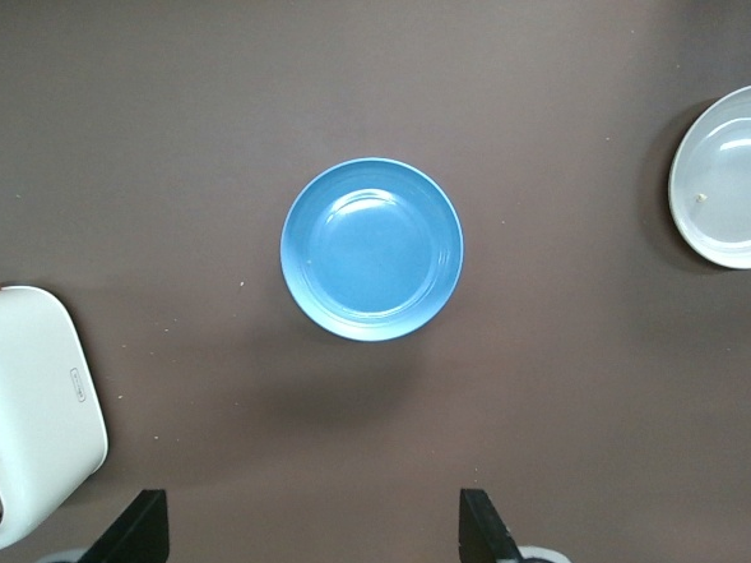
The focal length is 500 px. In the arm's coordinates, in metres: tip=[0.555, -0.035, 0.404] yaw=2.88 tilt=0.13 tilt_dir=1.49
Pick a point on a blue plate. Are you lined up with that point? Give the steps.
Blue plate: pixel (372, 248)
Where the gripper would land: (330, 291)
Error right in the image ≈ 0.049 m
Error up in the image ≈ 0.047 m
Image right, in the arm's axes = (cos(yaw), sin(yaw)) = (cos(2.88), sin(2.88)) = (-0.966, 0.259)
Image up, in the arm's axes = (-sin(yaw), cos(yaw)) = (-0.259, -0.966)
Move = error right · image right + error up · image up = 0.049 · (-0.966, 0.259) + 0.047 · (-0.259, -0.966) = (-0.060, -0.033) m
Target = tip + move = (0.555, -0.035) + (-0.060, -0.033) = (0.495, -0.068) m
Length of the move = √((-0.060)² + (-0.033)²) = 0.068 m
Lined up (within 0.02 m)? 0.068 ≥ 0.02, so no
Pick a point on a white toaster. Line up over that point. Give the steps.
White toaster: pixel (26, 407)
Where the gripper would land: (330, 291)
Error right in the image ≈ -0.277 m
Error up in the image ≈ -0.078 m
Image right, in the arm's axes = (cos(yaw), sin(yaw)) = (cos(2.88), sin(2.88)) = (-0.966, 0.259)
Image up, in the arm's axes = (-sin(yaw), cos(yaw)) = (-0.259, -0.966)
Move = error right · image right + error up · image up = -0.277 · (-0.966, 0.259) + (-0.078) · (-0.259, -0.966) = (0.288, 0.004) m
Target = tip + move = (0.555, -0.035) + (0.288, 0.004) = (0.843, -0.031) m
Length of the move = √(0.288² + 0.004²) = 0.288 m
Lined up already (within 0.02 m)? 0.288 ≥ 0.02, so no
